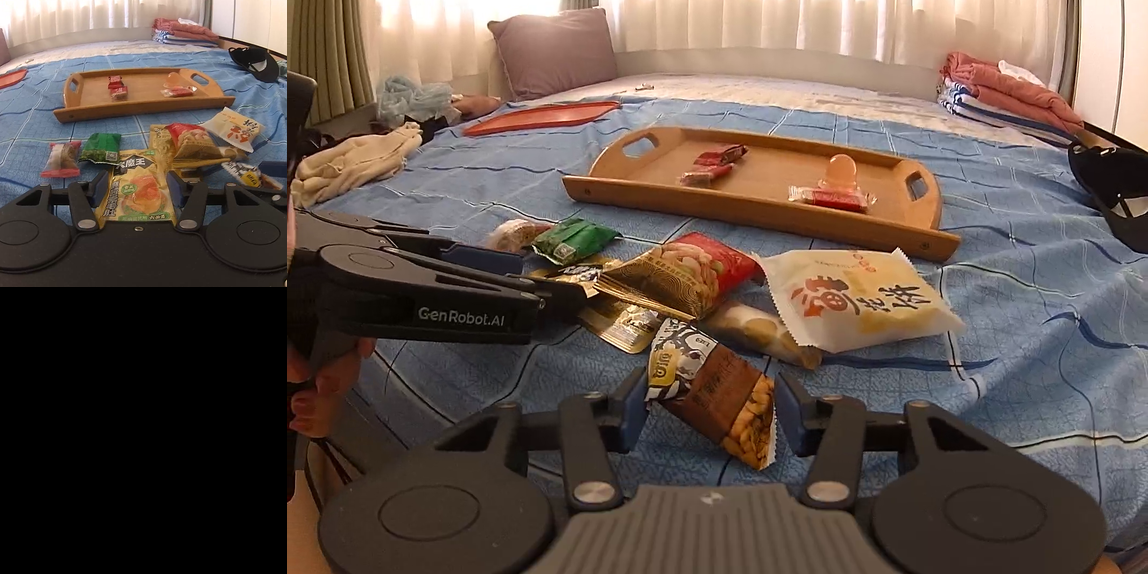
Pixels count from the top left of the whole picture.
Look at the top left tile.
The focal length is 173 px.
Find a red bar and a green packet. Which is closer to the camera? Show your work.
Red bar: at (178, 92), depth ~ 37.8 cm
Green packet: at (103, 147), depth ~ 21.2 cm
Comparison: 21.2 < 37.8
Closer: green packet
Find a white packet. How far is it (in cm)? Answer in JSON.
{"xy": [235, 130], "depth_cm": 22.4}
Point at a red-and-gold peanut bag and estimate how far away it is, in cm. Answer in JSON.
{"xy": [190, 146], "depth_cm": 18.3}
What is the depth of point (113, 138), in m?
0.230
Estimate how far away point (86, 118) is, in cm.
29.6
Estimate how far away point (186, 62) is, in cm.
70.9
